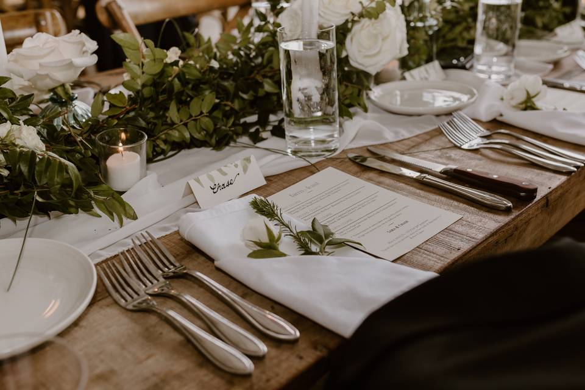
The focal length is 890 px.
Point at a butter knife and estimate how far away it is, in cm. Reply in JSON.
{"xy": [468, 175], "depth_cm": 100.7}
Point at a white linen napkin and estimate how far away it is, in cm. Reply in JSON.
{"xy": [301, 275], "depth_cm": 83.7}
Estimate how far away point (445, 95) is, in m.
1.321
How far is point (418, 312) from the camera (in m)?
0.710
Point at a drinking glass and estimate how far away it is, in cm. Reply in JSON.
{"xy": [309, 92], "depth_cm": 106.5}
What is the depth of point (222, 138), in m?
1.162
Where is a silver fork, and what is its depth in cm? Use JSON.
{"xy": [223, 293], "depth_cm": 81.8}
